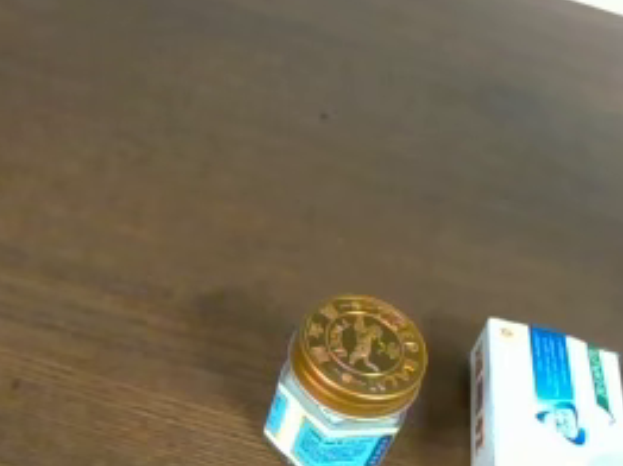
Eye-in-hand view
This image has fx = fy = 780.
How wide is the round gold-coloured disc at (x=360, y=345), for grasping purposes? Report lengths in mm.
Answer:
38
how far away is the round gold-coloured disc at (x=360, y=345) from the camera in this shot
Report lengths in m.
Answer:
0.225
